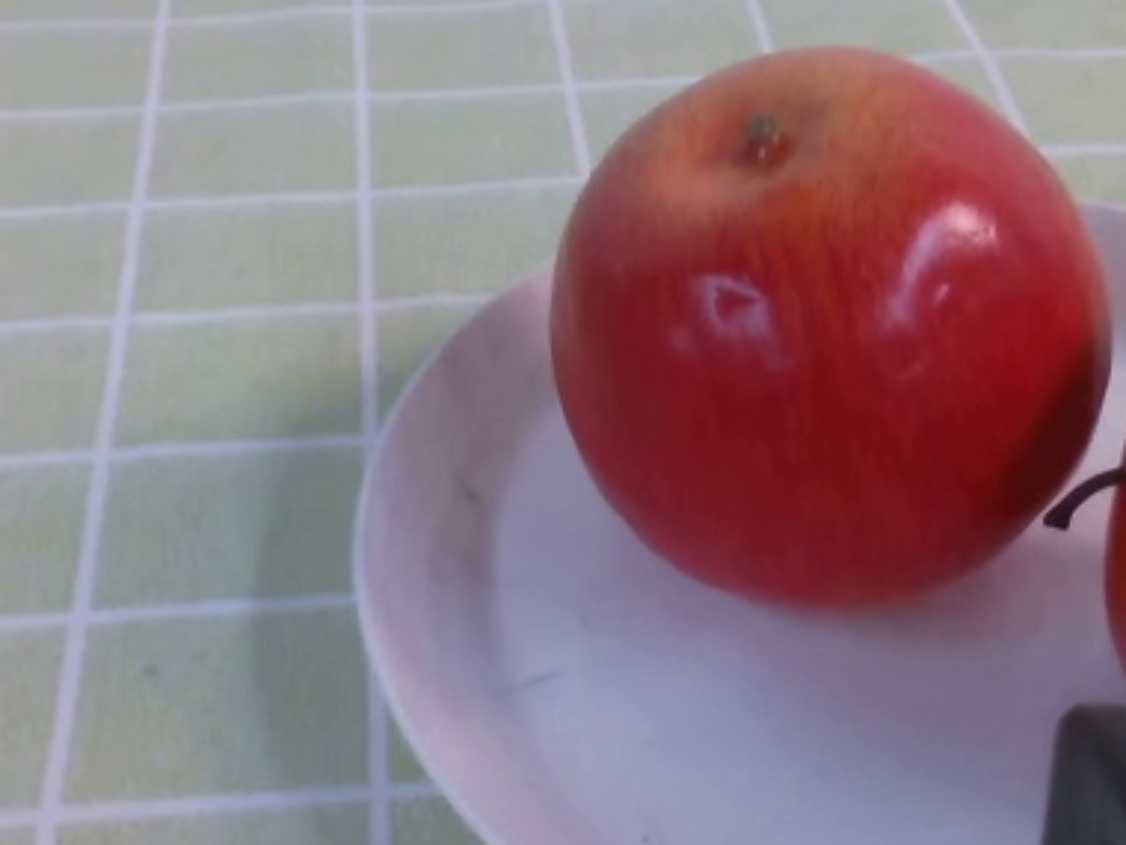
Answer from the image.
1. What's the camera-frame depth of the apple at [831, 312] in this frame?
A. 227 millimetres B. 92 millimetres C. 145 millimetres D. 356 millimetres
A. 227 millimetres
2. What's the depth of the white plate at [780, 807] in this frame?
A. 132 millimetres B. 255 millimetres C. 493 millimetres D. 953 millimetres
B. 255 millimetres
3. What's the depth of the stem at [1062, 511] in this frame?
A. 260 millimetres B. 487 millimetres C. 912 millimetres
A. 260 millimetres
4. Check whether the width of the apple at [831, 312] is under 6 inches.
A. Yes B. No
A. Yes
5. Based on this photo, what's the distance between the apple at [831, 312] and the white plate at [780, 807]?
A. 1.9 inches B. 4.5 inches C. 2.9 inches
C. 2.9 inches
